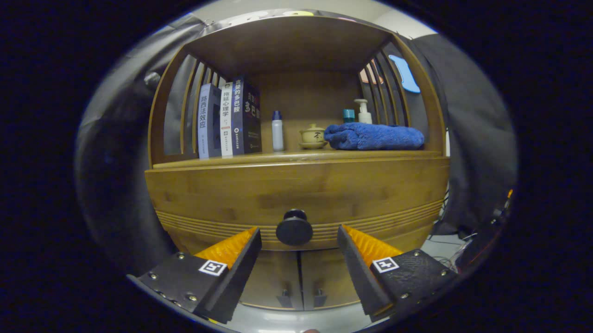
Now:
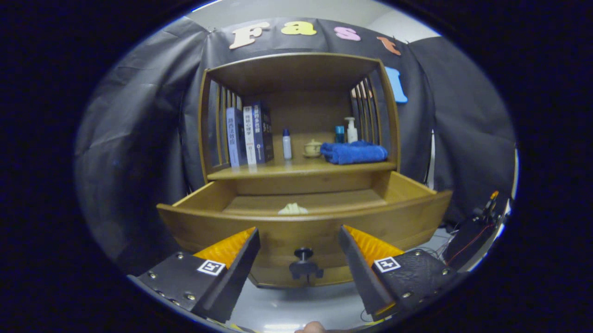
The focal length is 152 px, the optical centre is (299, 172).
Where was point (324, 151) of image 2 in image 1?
[332, 135]
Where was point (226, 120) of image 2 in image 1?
[198, 99]
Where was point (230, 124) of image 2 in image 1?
[203, 103]
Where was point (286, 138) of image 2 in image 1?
[277, 123]
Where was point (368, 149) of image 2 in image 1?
[398, 130]
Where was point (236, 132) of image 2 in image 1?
[210, 114]
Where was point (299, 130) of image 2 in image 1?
[296, 116]
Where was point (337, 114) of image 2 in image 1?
[343, 99]
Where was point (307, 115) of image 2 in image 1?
[306, 99]
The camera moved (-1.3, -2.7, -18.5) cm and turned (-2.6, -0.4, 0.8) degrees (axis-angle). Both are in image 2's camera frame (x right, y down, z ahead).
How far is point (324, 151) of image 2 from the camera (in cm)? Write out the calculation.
In image 1: (332, 135)
Lens distortion: too large to triangulate
Depth by eye ~ 50.1 cm
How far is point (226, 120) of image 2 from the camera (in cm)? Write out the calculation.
In image 1: (198, 99)
Lens distortion: too large to triangulate
Depth by eye ~ 48.8 cm
